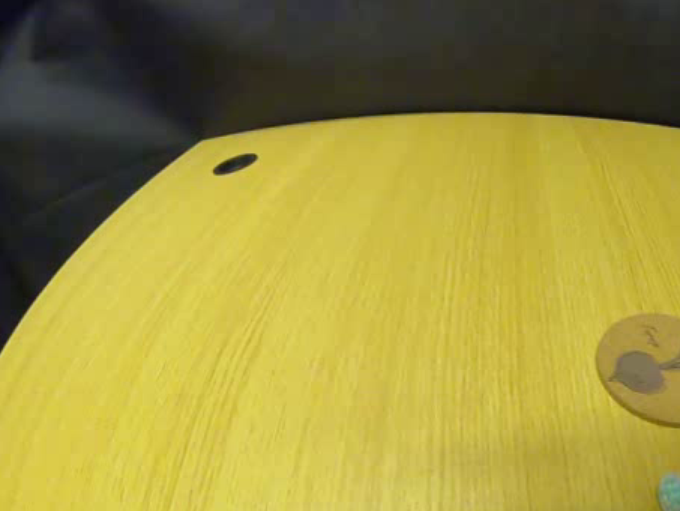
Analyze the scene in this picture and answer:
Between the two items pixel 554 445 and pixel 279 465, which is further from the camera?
pixel 279 465

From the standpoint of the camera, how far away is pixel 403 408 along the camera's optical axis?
8.37 inches

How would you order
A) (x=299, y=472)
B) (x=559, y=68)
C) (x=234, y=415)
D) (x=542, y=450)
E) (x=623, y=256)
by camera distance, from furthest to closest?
(x=559, y=68) > (x=623, y=256) > (x=234, y=415) > (x=299, y=472) > (x=542, y=450)

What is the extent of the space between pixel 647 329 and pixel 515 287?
0.084 m

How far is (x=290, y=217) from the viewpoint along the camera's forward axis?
40.2 cm

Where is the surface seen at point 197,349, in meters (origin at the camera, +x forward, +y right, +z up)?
(0.288, -0.092, -0.056)

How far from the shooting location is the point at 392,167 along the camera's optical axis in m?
0.455

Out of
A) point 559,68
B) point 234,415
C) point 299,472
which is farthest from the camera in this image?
point 559,68

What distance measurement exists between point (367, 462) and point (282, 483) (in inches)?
1.62

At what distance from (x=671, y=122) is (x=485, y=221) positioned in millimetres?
414

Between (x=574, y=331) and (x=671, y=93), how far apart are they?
0.499 meters

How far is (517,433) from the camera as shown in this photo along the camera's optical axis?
18.4cm

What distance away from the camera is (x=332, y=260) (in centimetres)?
33.3

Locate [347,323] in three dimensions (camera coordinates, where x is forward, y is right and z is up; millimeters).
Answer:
(274, 4, -43)

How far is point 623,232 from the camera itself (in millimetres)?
307

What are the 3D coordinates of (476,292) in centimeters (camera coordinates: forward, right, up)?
(27.4, 8.0, -2.5)

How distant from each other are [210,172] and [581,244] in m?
0.421

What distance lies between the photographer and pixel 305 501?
0.601 feet

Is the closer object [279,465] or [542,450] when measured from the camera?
[542,450]

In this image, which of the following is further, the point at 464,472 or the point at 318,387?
the point at 318,387

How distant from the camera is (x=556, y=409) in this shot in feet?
0.622

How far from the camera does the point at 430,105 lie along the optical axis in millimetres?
606

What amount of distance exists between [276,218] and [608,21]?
45.8 centimetres
